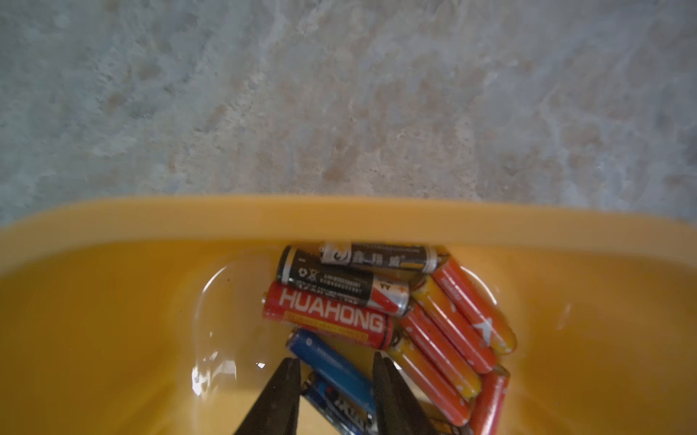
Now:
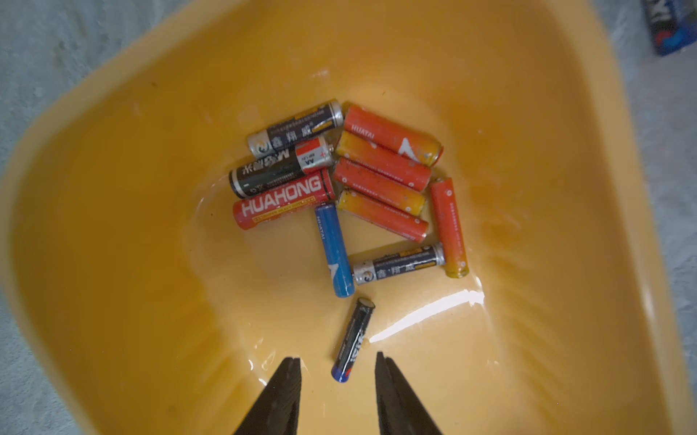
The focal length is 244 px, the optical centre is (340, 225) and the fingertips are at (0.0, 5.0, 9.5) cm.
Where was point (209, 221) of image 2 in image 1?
[222, 286]
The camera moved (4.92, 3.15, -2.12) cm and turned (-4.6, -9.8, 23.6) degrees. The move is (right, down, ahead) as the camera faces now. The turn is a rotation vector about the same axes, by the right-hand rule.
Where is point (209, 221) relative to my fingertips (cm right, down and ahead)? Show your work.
In image 1: (222, 286)
Lens distortion: small
With the camera's turn undone = (222, 286) rotated by (4.6, 9.8, -23.6) degrees = (298, 294)
Shift in x = 298 − 209 = 89 px
Pixels from centre = 298 − 340 = -42 px
Depth = (focal length × move right − pixels from centre × move ahead) / shift = (244 × 4.92 − (-42) × (-2.12)) / 89 = (1200.48 − 89.04) / 89 = 1111.44 / 89 = 12.5 cm
Right of the camera = (x − centre x) × depth / focal length = (209 − 340) × 12.5 / 244 = -6.7 cm
Down from the camera = (y − centre y) × depth / focal length = (221 − 225) × 12.5 / 244 = -0.2 cm
Offset = (right, down, depth) − fingertips = (-6.7, -0.2, 12.5) − (0.0, 5.0, 9.5) = (-6.7, -5.2, 3.0) cm
Between the fingers? no
